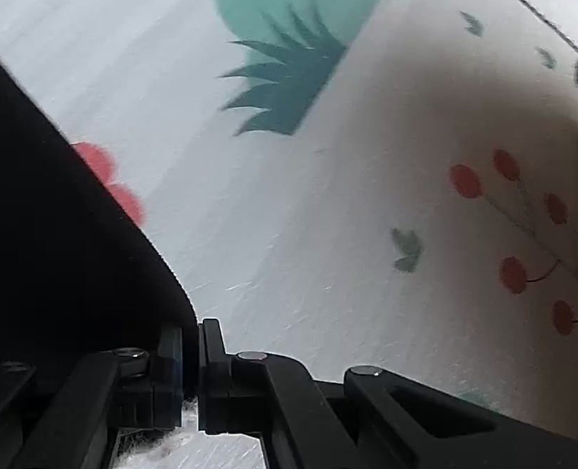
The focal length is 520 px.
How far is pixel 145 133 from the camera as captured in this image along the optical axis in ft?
0.810

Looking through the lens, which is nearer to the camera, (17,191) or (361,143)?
(17,191)

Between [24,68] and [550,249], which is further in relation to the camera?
[550,249]

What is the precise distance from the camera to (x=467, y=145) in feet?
1.076

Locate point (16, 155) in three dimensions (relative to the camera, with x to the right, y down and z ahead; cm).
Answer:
(-10.0, -2.9, 17.5)

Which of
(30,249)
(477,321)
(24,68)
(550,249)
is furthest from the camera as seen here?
(550,249)

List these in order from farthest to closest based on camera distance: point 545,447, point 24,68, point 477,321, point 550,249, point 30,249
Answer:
point 550,249 > point 477,321 > point 24,68 > point 30,249 > point 545,447

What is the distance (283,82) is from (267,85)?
1.1cm

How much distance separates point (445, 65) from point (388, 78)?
2.35 inches

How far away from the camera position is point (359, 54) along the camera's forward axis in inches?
12.64

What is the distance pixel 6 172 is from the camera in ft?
0.562

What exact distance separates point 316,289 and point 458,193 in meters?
0.118

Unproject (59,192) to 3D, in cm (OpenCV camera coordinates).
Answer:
(-8.0, -1.5, 17.2)

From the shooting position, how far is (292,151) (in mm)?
274

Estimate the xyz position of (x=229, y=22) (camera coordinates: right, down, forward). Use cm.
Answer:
(-3.2, -12.5, 29.3)

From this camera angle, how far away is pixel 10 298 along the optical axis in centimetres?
15.9

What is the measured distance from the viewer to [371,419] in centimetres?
8.0

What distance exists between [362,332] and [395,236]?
0.057 metres

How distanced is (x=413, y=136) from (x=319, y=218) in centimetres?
9.1

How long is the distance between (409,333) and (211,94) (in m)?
0.162

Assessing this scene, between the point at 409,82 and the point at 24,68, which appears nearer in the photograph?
the point at 24,68

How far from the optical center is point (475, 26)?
0.387m

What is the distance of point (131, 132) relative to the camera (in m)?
0.245
